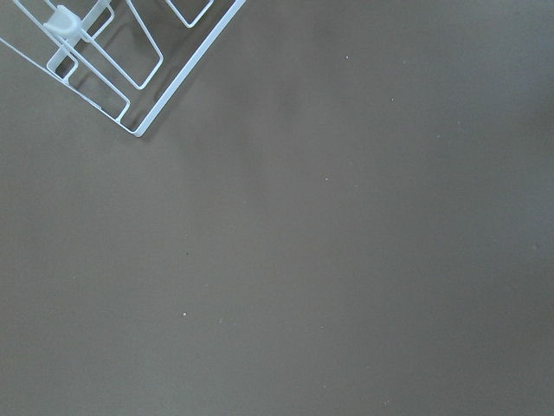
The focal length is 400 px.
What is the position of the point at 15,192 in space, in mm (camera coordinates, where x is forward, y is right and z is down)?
(445, -291, -19)

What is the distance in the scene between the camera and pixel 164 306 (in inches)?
16.56

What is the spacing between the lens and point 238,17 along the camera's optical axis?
17.43 inches

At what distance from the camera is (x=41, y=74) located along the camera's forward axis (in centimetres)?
45.5

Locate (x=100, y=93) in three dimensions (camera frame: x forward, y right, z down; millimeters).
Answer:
(447, -196, -130)

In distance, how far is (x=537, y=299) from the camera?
0.392m

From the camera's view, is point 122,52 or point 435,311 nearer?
point 435,311

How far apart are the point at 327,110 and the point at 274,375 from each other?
27.8 cm

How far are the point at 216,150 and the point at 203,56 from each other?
0.348 ft

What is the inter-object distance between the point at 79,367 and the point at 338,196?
1.067 feet

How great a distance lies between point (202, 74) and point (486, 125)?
0.998 feet

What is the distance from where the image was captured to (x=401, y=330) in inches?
15.73

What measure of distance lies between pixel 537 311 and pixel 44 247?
51.2 cm

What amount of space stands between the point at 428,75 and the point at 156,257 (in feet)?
1.126

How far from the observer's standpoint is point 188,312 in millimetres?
418

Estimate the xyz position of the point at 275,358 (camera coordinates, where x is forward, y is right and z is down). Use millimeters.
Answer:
(407, -2, 149)

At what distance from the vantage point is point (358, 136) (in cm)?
42.1

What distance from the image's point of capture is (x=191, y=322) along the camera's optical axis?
1.367 ft

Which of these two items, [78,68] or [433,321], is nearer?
[433,321]

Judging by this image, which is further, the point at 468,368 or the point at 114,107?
the point at 114,107

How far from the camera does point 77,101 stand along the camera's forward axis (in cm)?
44.9
